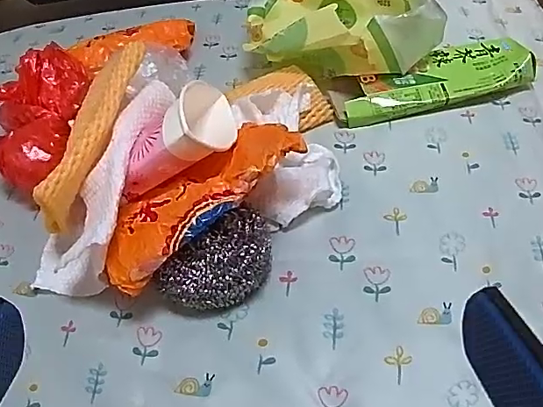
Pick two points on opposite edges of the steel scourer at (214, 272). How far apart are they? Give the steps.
Real size ≈ 7.1 cm
Edge pixels: (179, 307), (266, 221)
Apparent size = √((266 − 179)² + (307 − 221)²) = 122 px
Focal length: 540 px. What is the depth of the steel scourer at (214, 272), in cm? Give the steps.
Depth = focal length × real size ÷ apparent size = 540 × 7.1 ÷ 122 = 31.4 cm
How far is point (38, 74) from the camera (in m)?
0.425
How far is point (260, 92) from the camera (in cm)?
37.9
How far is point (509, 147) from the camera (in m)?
0.360
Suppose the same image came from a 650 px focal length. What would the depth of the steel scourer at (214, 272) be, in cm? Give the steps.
Depth = focal length × real size ÷ apparent size = 650 × 7.1 ÷ 122 = 37.8 cm
